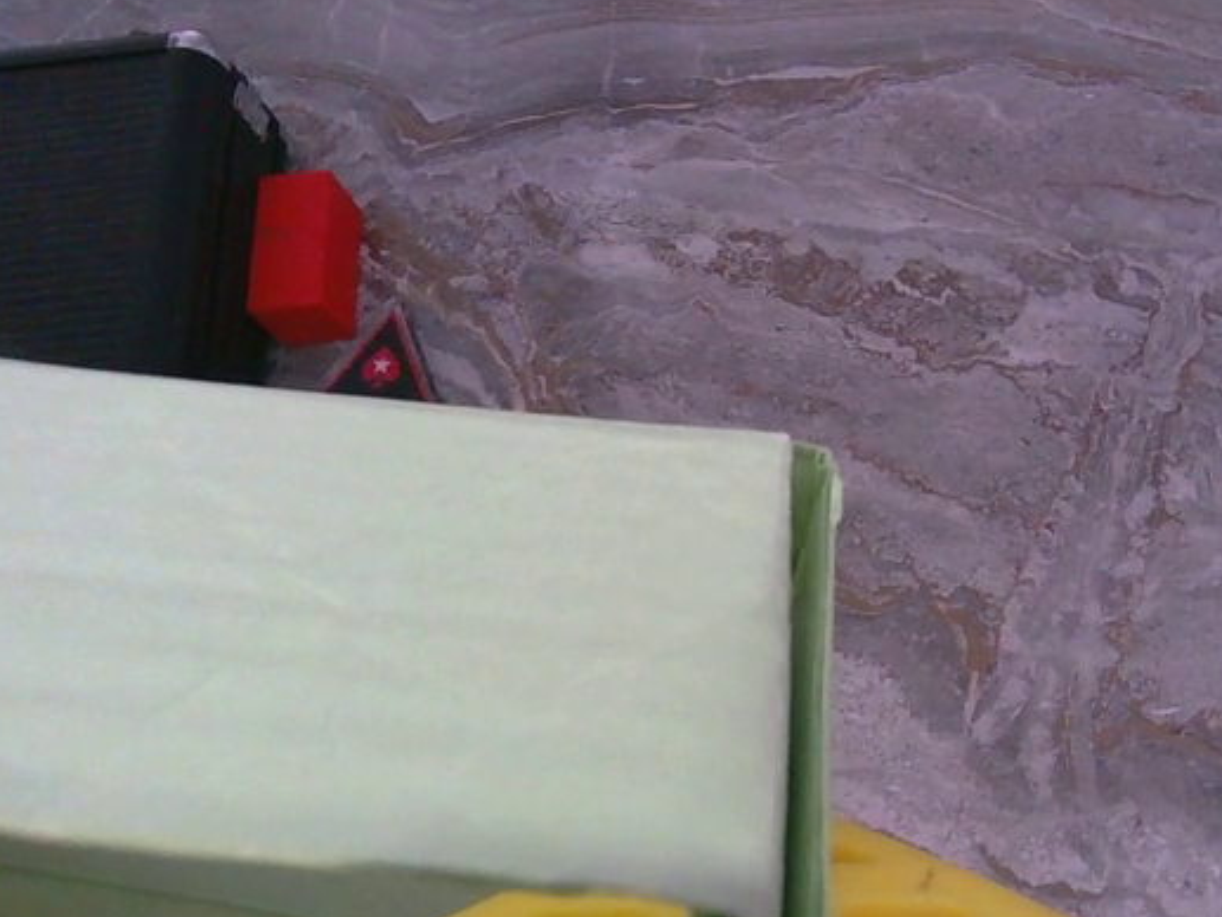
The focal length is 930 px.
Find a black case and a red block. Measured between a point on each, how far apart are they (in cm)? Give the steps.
Black case: pixel (93, 204), depth ≈ 31.9 cm
Red block: pixel (306, 254), depth ≈ 35.0 cm
Difference across the image ≈ 6.1 cm
Depth difference = 35.0 - 31.9 = 3.1 cm
Straight-line distance = sqrt(difference across the image^2 + depth difference^2) = sqrt(6.1^2 + 3.1^2) = 6.8 cm
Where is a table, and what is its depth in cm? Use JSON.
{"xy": [1154, 417], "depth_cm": 33.6}
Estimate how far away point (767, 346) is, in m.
0.356
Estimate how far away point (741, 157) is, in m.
0.381
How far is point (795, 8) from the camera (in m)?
0.401
